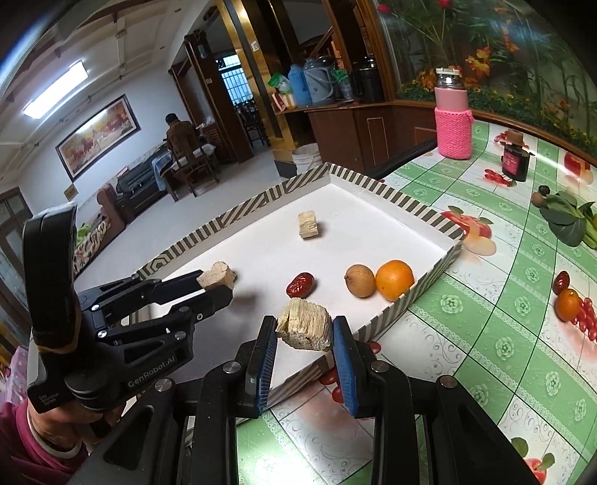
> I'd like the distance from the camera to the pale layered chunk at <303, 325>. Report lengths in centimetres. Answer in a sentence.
The pale layered chunk at <303, 325> lies at roughly 11.1 centimetres from the camera.
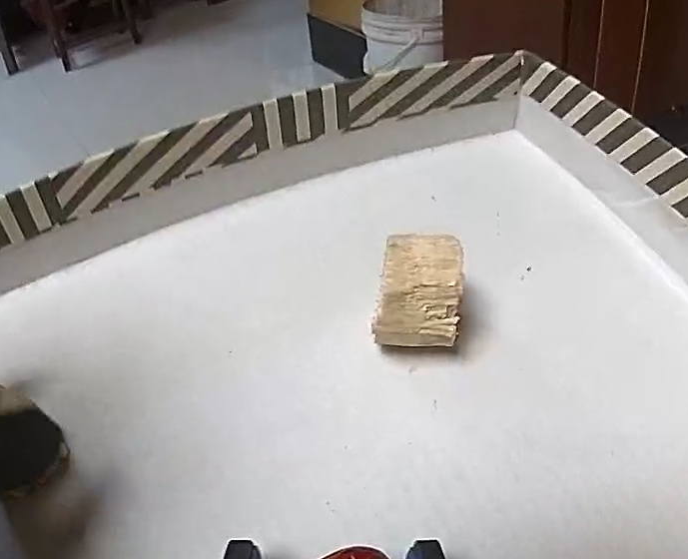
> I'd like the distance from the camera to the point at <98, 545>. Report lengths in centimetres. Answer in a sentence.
The point at <98, 545> lies at roughly 12.7 centimetres from the camera.
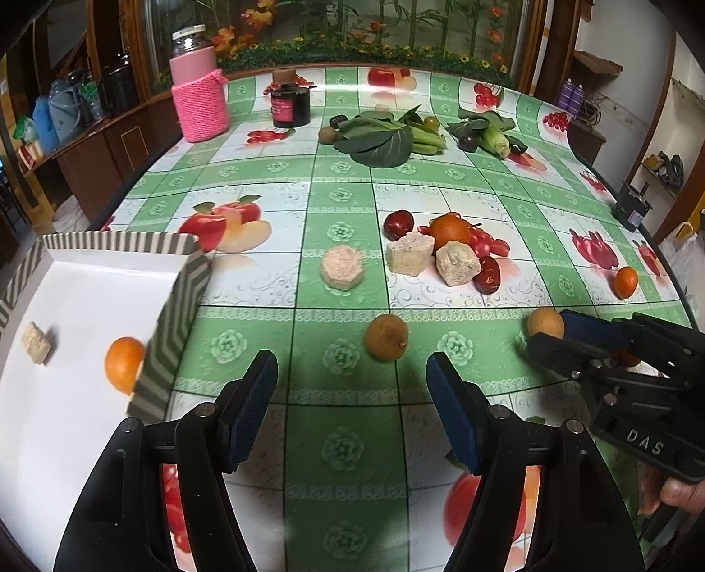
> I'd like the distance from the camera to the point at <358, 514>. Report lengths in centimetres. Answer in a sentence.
The point at <358, 514> lies at roughly 9.8 centimetres from the camera.
